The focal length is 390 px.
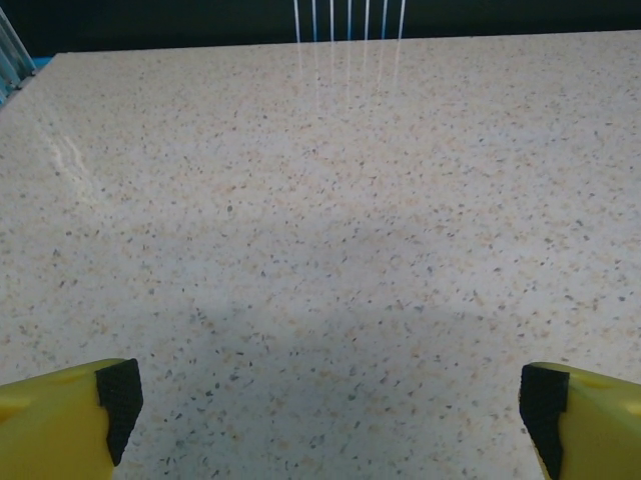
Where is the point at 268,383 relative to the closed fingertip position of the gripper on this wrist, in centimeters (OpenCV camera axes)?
(-2.4, 3.0, 8.0)

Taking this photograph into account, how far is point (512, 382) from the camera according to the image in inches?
6.68

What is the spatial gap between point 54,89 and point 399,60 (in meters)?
0.327

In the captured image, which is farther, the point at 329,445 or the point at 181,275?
the point at 181,275

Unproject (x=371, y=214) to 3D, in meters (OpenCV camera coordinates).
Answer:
(0.031, -0.015, 0.240)

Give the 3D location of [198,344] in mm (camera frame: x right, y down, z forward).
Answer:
(-58, 51, 187)

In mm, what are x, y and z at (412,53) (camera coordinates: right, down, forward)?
(91, -184, 383)

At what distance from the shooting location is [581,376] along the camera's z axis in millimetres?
79

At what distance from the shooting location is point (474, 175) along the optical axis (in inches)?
10.23

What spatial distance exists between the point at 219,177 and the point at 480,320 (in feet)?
0.611

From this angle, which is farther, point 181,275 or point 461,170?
point 461,170

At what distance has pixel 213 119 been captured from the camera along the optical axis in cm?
31.7

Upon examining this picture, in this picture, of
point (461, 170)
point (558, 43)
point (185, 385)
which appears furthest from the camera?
point (558, 43)

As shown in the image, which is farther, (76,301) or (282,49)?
(282,49)

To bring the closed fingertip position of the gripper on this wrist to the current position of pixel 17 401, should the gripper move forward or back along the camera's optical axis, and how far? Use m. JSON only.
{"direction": "back", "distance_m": 0.022}

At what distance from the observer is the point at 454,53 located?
38.0 cm

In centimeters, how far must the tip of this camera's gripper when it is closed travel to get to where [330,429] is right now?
8.0

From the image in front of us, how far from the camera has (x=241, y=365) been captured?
17.9cm

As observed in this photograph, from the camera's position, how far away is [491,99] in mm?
322

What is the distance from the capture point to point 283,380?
17.4 cm

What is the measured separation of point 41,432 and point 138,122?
302mm

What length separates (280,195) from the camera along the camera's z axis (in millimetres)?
254

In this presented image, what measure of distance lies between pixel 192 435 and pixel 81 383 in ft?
0.325

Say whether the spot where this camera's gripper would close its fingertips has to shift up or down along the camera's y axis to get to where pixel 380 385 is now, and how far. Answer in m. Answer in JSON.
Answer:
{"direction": "down", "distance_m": 0.030}

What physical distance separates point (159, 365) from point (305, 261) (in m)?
0.089

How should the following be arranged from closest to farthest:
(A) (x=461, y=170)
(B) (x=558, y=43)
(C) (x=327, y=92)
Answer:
(A) (x=461, y=170)
(C) (x=327, y=92)
(B) (x=558, y=43)
